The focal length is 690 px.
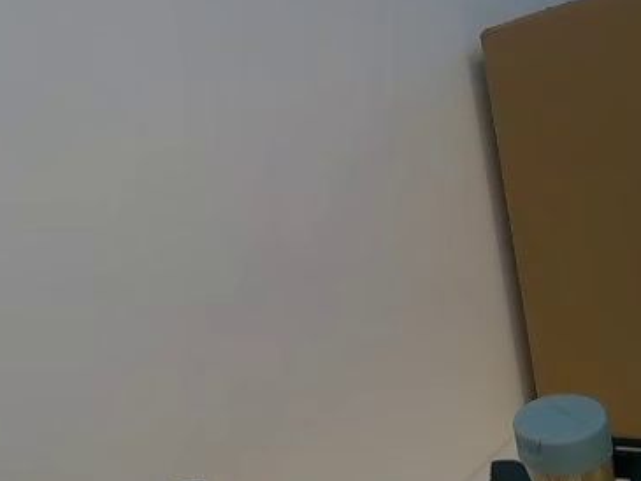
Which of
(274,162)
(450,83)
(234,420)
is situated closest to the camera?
(234,420)

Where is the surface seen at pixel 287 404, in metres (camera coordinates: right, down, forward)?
(-0.029, 0.145, 0.605)

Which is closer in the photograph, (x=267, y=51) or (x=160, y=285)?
(x=160, y=285)

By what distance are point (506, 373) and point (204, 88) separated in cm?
53.9

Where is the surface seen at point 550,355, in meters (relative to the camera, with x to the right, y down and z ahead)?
(0.287, 0.144, 0.858)

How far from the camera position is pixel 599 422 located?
0.368m

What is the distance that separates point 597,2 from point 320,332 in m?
0.467

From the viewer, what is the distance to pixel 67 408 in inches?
18.28

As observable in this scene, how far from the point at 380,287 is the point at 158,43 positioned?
320 mm

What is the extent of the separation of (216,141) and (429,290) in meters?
0.314

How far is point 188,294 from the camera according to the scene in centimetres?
54.0

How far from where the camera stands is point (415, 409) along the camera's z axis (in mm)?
735

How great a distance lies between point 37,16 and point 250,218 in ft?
0.726

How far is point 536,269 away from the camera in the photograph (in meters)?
0.848

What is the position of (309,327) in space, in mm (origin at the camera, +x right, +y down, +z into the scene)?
(-10, 80, 630)

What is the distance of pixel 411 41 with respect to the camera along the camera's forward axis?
2.503ft

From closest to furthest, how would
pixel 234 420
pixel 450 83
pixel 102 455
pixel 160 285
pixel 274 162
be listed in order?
pixel 102 455, pixel 160 285, pixel 234 420, pixel 274 162, pixel 450 83

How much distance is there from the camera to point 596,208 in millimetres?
790

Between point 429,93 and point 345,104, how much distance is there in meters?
0.146

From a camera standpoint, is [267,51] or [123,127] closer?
[123,127]

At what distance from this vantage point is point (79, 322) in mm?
475

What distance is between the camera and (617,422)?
2.712 ft
